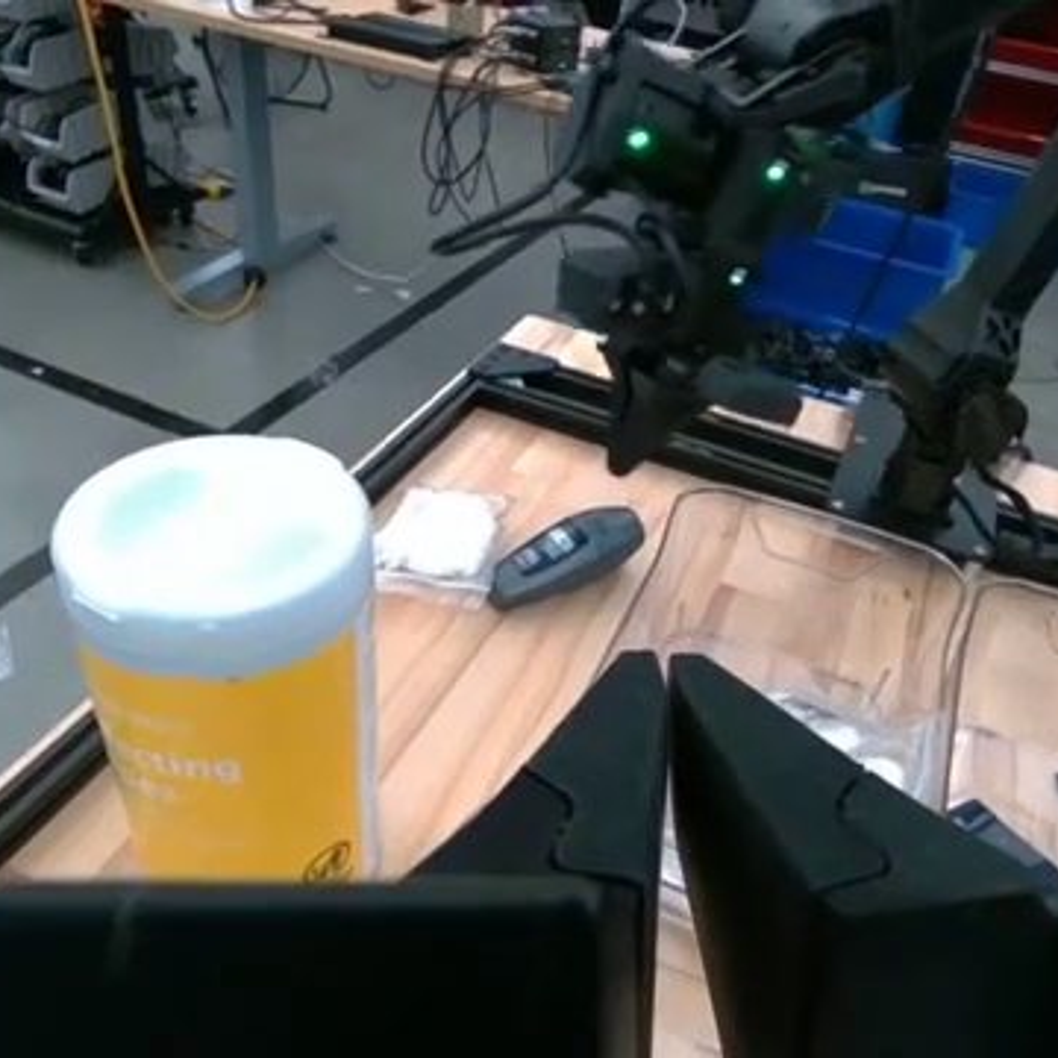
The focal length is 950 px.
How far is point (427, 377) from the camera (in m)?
2.55
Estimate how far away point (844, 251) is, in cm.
243.7
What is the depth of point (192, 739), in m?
0.33
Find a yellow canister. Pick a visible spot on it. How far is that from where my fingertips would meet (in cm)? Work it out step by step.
Where the fingertips would meet: at (669, 703), depth ≈ 11.0 cm
Yellow canister: at (210, 539), depth ≈ 32.2 cm
Ahead = object depth − fingertip depth = 32.2 − 11.0 = 21.2 cm
Right of the fingertips ≈ -13.6 cm
Down from the fingertips ≈ -1.8 cm
Straight-line distance = √(ahead² + right² + down²) = √(21.2² + (-13.6)² + (-1.8)²) = 25.3 cm
